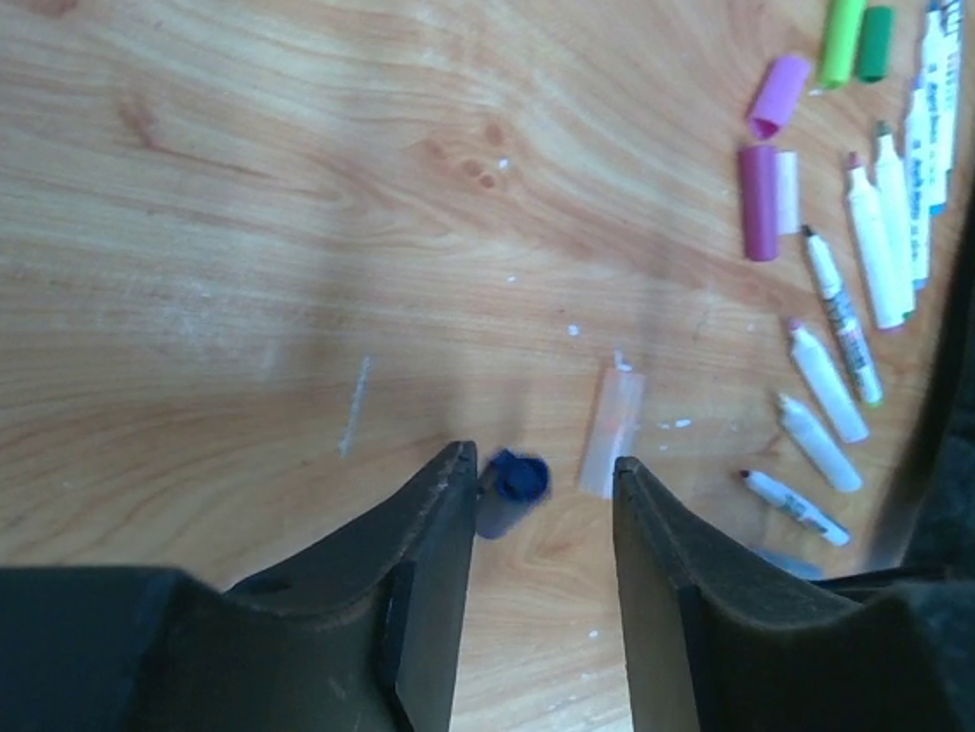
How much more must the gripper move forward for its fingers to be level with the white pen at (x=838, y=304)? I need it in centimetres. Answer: 14.6
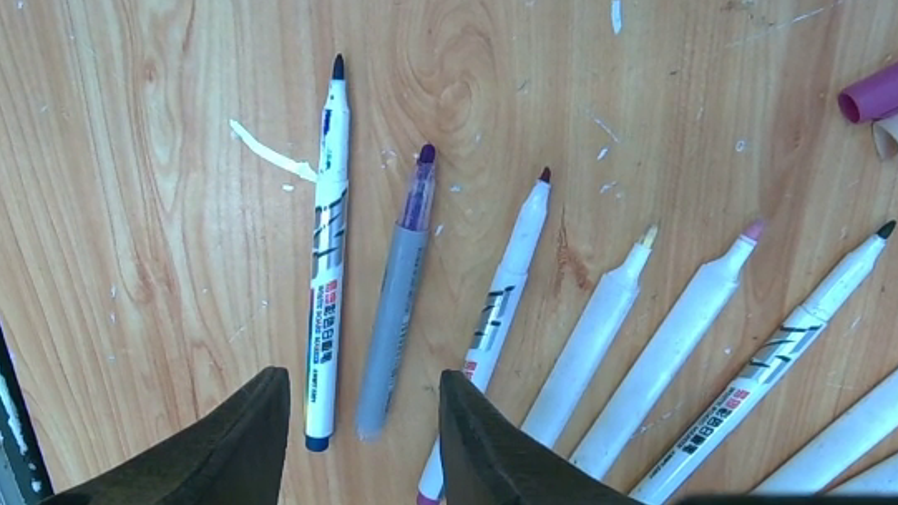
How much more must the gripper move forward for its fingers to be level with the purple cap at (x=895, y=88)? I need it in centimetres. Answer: 7.5
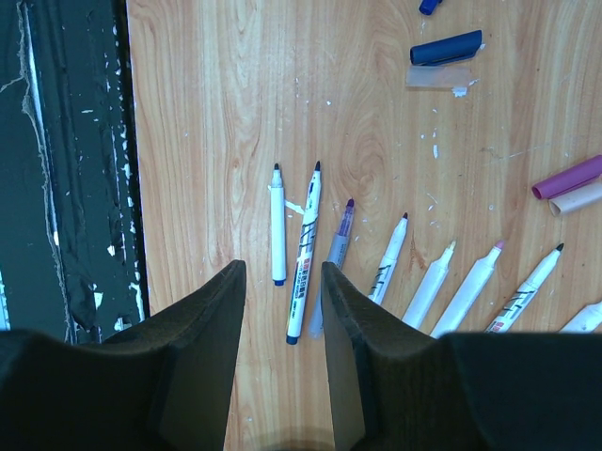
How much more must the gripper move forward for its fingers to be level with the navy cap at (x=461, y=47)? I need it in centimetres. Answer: 14.4
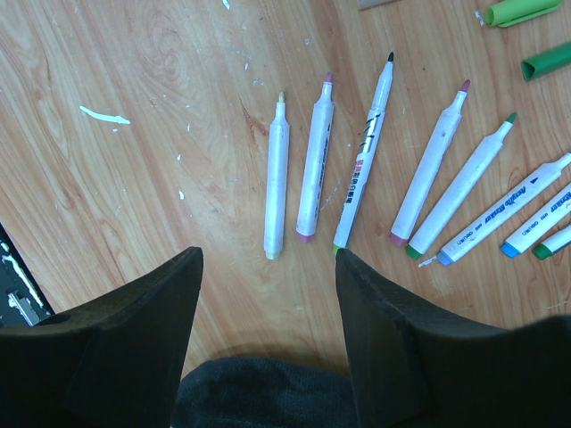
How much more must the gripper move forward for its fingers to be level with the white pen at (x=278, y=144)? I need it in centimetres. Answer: 9.5
